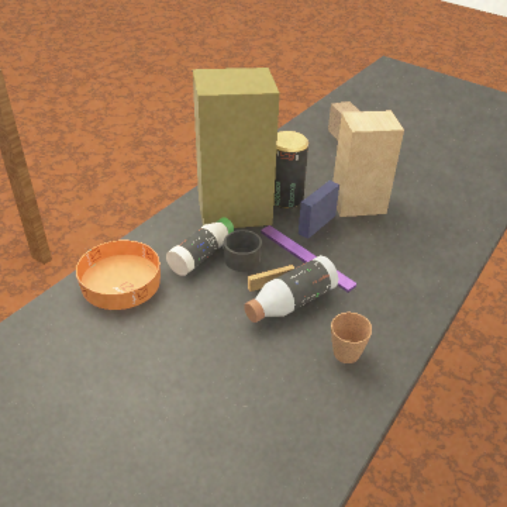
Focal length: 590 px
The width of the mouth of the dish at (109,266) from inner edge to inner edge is 11.5 cm.
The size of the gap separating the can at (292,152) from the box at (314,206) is 4.5 cm.
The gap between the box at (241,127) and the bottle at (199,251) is 0.8 cm.
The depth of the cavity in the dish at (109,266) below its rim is 2.7 cm.
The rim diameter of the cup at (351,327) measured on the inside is 5.2 cm.
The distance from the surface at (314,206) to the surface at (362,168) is 10.7 cm.
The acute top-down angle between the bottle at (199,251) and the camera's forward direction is 36 degrees.
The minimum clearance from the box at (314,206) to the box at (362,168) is 0.7 cm.
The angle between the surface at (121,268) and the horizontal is 0 degrees.
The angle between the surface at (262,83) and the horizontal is 0 degrees.
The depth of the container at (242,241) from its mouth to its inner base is 3.3 cm.
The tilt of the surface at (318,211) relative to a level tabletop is 89 degrees.
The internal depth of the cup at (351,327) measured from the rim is 4.5 cm.
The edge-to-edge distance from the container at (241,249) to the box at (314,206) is 8.5 cm.
